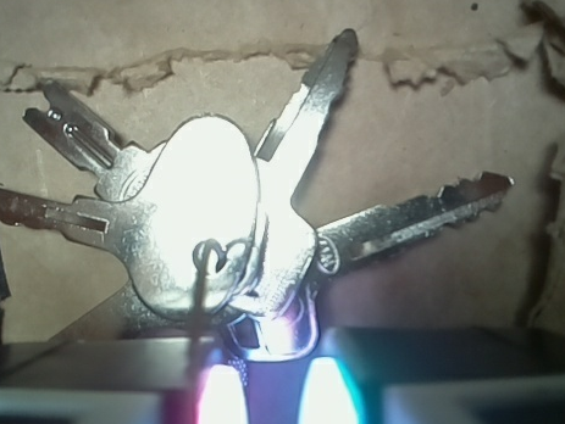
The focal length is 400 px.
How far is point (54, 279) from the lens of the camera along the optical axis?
2.77 inches

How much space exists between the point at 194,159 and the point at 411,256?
0.130 feet

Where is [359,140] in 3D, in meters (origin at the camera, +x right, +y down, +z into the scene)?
(0.013, -0.012, 0.069)

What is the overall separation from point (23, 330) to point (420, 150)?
0.260ft

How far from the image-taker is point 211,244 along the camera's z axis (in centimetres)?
6.4

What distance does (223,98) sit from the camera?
0.07 metres

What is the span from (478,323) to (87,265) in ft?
0.23

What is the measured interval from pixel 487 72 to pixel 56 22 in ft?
0.25

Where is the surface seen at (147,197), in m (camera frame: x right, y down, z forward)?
(-0.023, -0.002, 0.066)

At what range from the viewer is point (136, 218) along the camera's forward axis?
0.217 ft

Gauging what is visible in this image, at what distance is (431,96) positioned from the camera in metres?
0.07

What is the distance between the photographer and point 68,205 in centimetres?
6.9

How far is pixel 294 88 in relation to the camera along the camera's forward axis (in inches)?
2.70

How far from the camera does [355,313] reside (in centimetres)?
6.9

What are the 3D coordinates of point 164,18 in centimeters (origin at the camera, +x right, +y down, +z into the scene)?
(-2.1, -3.4, 6.9)

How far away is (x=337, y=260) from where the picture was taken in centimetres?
6.8

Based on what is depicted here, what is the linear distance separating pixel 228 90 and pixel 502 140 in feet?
0.15
